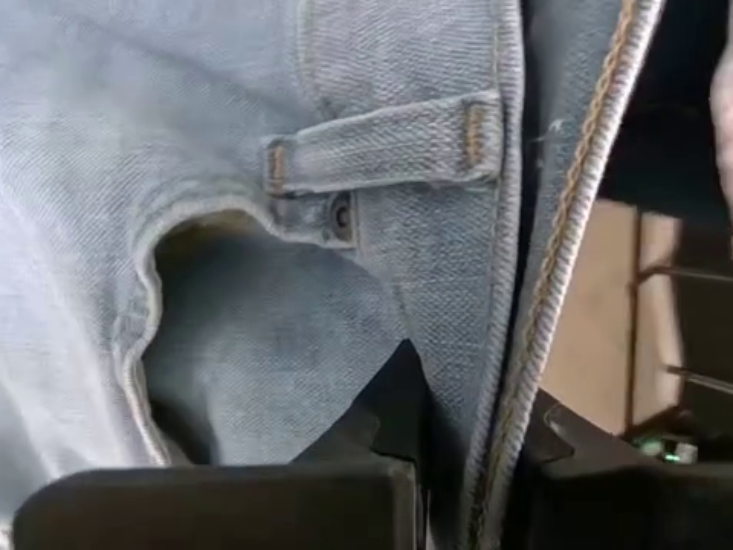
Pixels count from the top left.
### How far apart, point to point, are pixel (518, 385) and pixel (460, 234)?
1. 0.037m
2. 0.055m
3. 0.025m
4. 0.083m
3

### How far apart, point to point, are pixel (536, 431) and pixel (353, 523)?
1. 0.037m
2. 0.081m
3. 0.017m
1

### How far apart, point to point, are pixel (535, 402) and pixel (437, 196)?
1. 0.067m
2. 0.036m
2

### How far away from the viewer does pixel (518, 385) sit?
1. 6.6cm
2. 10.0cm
1

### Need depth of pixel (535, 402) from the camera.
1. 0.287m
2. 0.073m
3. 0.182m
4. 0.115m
2

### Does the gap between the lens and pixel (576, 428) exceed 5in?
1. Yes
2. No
2

